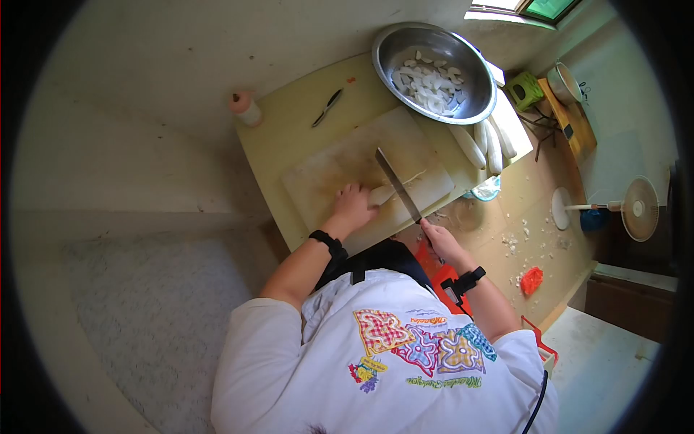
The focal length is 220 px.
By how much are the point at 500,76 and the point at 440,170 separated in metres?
0.56

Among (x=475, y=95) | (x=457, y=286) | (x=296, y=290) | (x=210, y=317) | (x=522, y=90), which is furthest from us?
(x=522, y=90)

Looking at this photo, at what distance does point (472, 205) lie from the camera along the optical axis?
1395 mm

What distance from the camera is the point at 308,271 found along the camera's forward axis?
0.40 metres

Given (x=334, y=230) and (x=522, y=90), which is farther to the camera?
(x=522, y=90)

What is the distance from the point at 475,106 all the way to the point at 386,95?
1.006ft

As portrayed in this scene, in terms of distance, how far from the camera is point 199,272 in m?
0.58

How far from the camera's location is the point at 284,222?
616mm

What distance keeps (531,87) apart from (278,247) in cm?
231.8

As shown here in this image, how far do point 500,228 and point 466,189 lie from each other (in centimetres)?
112.5

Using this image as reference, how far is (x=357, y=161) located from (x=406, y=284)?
363mm

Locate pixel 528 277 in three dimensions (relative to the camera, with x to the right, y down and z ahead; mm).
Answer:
(1563, 518, 1365)

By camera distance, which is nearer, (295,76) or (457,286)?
(457,286)

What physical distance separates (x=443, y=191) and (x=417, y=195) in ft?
0.29

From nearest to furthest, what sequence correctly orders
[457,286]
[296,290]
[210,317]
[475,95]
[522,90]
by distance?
1. [296,290]
2. [457,286]
3. [210,317]
4. [475,95]
5. [522,90]

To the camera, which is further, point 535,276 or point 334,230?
point 535,276

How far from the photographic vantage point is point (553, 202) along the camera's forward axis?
1.40 m

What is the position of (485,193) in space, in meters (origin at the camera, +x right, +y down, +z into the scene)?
(0.856, -0.145, 1.166)

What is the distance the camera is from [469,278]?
401 millimetres

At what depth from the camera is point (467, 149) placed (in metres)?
0.60

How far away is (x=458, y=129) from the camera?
60.3 cm

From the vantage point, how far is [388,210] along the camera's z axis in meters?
0.59

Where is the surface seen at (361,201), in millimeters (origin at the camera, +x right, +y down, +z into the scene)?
(35, -38, 524)
